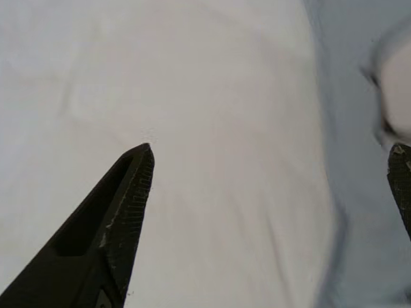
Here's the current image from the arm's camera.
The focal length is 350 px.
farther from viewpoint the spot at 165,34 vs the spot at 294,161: the spot at 165,34
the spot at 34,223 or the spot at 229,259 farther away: the spot at 34,223
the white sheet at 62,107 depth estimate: 52.1 centimeters
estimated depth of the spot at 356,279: 28.9 centimeters
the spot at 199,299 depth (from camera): 35.4 centimeters
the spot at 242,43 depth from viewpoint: 40.6 centimeters
